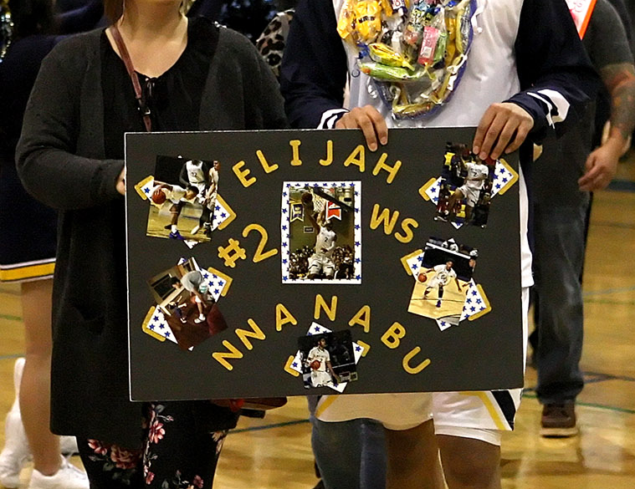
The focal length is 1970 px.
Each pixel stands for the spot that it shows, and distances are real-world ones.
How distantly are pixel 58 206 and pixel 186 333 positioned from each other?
415 mm

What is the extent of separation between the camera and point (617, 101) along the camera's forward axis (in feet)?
20.2

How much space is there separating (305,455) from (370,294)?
2.64m

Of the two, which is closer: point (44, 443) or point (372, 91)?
point (372, 91)

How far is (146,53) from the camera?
381 cm

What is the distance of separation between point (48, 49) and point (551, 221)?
73.1 inches

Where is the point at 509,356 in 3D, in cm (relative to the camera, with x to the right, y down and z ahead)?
(34, 20, 348)

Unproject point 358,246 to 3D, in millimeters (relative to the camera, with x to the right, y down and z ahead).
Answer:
(72, 3, 3469)

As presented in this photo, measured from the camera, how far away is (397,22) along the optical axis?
142 inches

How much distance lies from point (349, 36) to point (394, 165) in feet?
1.14

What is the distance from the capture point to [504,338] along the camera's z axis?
3482 mm

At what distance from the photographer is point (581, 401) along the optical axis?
6803 millimetres

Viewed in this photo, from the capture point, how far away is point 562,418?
630 cm

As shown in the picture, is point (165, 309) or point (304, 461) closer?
point (165, 309)

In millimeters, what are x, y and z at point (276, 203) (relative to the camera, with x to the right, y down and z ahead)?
(-72, -72, 3474)

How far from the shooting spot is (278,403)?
12.3ft

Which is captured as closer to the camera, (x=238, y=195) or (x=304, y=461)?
(x=238, y=195)

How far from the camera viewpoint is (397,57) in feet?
11.8

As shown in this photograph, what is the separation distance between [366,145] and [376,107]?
19 cm

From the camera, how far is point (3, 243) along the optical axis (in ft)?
17.7

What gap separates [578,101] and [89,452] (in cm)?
116
